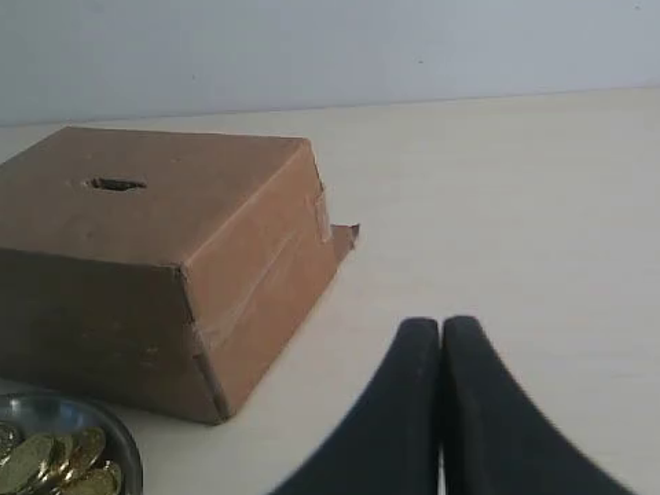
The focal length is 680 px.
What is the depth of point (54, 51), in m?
0.74
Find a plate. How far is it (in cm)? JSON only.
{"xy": [116, 439], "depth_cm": 33.8}
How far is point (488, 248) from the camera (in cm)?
46.9
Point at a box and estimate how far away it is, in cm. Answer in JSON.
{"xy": [160, 274], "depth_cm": 31.1}
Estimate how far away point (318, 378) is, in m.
0.38
